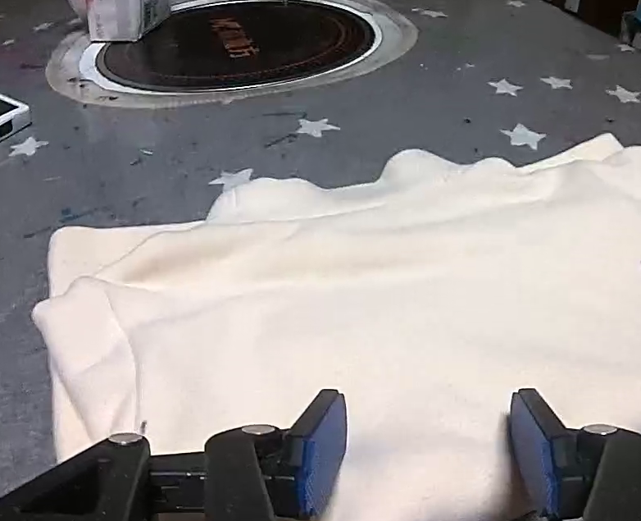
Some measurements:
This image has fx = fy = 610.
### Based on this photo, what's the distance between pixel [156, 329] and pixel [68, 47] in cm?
41.3

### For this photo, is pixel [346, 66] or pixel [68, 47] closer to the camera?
pixel [346, 66]

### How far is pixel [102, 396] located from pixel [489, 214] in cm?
15.9

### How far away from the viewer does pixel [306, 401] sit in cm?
17.2

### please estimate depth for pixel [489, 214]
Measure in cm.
23.6

